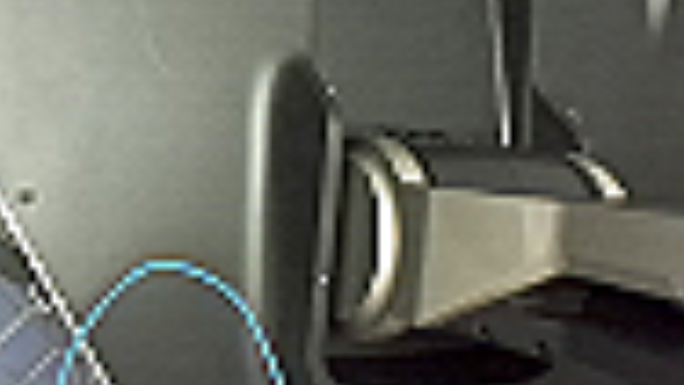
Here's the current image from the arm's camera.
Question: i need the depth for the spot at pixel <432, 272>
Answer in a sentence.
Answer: From the lens, the spot at pixel <432, 272> is about 337 millimeters away.

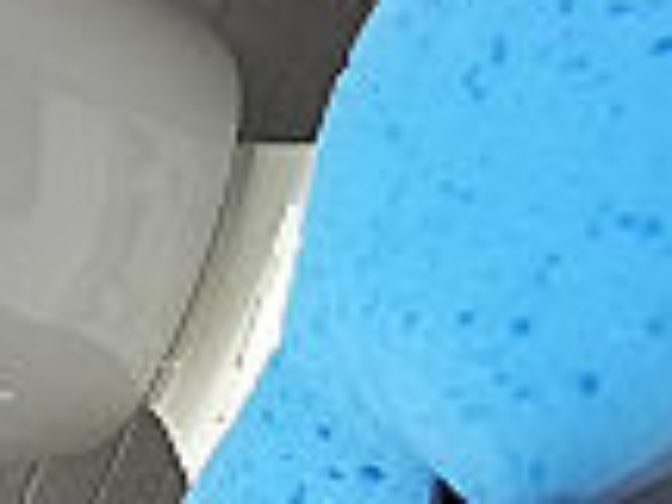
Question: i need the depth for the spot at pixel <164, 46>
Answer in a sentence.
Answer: From the lens, the spot at pixel <164, 46> is about 346 millimeters away.

